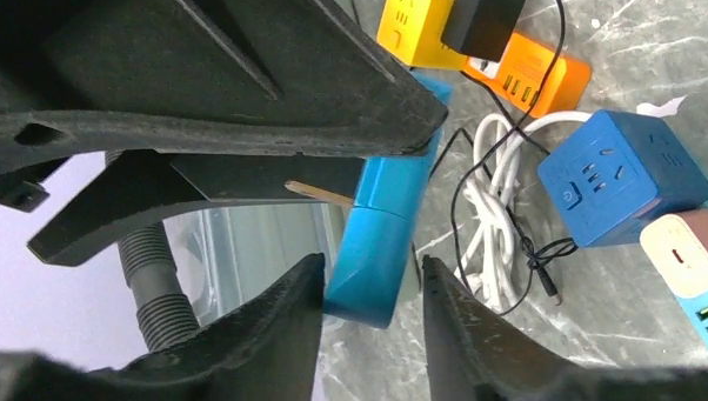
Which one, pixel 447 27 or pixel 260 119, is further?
pixel 447 27

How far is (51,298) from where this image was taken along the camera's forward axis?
2.104 ft

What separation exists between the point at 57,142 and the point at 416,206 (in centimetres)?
7.7

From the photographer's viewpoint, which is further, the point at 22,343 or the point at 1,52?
the point at 22,343

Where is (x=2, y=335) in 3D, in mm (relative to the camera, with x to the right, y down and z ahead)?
(-393, 152, 606)

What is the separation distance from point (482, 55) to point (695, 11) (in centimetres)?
14.7

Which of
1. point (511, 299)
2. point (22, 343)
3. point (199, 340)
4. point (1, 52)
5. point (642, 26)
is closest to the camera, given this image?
point (199, 340)

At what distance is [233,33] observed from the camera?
0.113 meters

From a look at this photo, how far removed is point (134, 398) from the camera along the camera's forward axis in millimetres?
40

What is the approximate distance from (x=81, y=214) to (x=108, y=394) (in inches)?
5.87

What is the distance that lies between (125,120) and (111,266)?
0.647 m

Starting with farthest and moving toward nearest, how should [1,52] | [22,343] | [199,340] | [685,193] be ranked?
[22,343] → [685,193] → [1,52] → [199,340]

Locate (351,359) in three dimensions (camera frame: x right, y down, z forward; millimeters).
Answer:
(-2, 209, 678)

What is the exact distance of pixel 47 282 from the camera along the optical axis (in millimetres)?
645

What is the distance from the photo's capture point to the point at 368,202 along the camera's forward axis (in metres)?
0.118

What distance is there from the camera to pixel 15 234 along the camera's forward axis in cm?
64.8

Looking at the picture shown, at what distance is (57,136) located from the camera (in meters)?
0.105

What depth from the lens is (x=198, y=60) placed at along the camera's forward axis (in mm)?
112

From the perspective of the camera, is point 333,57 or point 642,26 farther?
point 642,26

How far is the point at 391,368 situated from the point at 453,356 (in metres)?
0.566

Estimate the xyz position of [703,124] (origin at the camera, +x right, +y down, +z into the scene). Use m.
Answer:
(0.223, -0.049, 0.301)

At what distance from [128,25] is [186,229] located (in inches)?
16.10

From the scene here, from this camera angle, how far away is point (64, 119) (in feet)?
0.333
